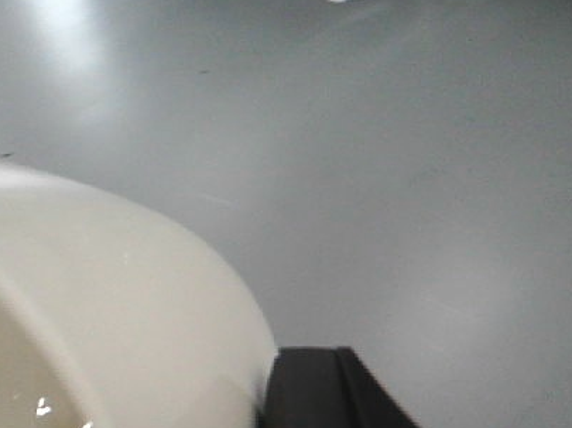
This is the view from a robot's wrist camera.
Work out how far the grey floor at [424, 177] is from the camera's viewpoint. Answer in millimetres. From where the picture was taken, the grey floor at [424, 177] is about 1766 mm away.
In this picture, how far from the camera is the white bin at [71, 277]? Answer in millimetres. Along the camera's viewing axis, the white bin at [71, 277] is 96 mm out.
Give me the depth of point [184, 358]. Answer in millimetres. In camera coordinates, point [184, 358] has a depth of 101 mm.
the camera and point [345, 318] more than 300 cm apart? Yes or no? No.
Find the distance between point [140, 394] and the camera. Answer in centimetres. Point [140, 394] lies at roughly 8.8 cm from the camera.
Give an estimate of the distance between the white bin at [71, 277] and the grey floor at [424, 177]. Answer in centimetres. The real-world distance between the white bin at [71, 277] and the grey floor at [424, 177] is approximately 171.5 cm.
